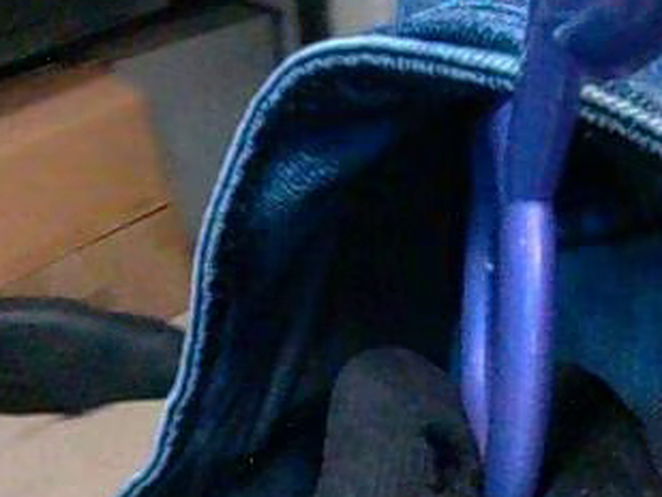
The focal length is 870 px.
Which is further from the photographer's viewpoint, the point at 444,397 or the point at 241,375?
the point at 241,375

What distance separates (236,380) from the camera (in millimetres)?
122

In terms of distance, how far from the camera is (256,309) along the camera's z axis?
114mm

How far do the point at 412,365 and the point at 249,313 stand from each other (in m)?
0.032

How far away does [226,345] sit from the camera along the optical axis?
0.380 feet

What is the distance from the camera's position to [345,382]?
0.090 m

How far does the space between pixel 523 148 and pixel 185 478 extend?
8.4 centimetres

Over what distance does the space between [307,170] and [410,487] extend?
0.041 m

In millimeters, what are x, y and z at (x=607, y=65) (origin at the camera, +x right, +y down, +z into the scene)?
(19, -13, 60)

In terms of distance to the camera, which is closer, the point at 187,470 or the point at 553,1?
the point at 553,1

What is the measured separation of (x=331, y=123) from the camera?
93 millimetres

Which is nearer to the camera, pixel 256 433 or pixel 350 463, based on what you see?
pixel 350 463

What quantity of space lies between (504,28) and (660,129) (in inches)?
0.71

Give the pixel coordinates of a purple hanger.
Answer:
[532, 208]

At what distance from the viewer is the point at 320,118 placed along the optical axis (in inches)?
3.62

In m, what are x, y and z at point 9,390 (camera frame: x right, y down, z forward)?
(-0.076, 0.034, 0.211)

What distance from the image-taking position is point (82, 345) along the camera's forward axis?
0.681 ft

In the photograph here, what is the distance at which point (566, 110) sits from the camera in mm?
64
